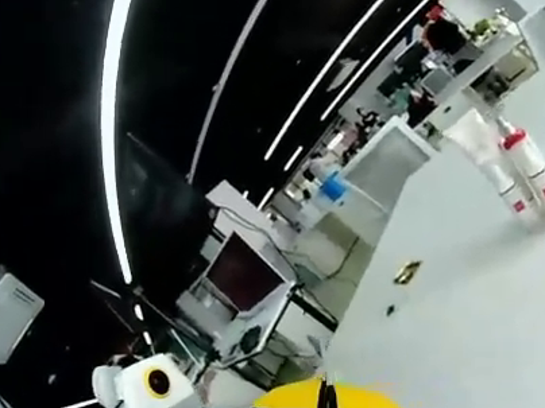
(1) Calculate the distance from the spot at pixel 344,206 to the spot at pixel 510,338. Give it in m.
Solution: About 2.91m
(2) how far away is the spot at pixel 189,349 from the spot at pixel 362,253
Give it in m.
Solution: About 2.67m
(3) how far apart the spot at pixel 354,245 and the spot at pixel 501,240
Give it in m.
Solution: About 3.76m
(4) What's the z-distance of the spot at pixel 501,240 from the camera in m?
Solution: About 0.33m
